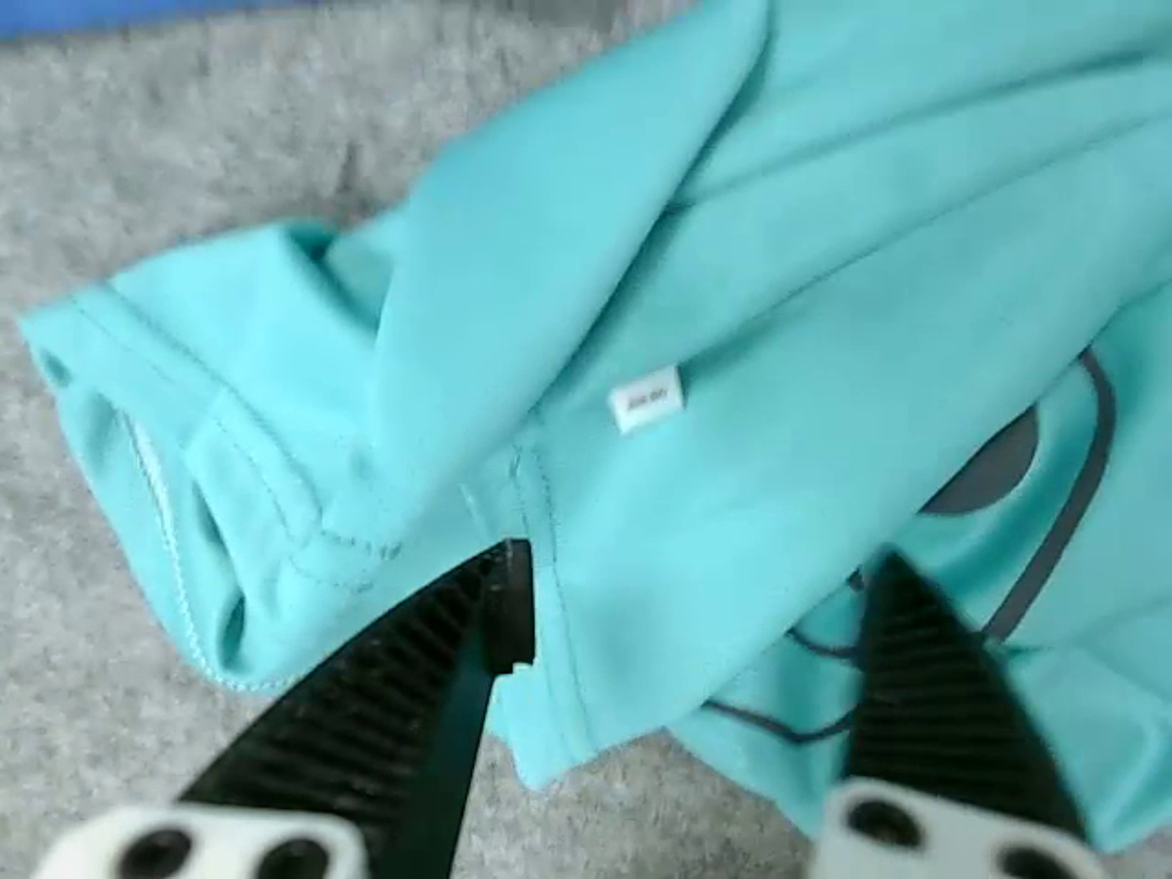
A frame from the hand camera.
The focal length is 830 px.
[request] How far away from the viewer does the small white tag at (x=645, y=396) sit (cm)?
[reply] 15.4 cm
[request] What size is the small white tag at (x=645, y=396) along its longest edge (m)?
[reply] 0.014 m
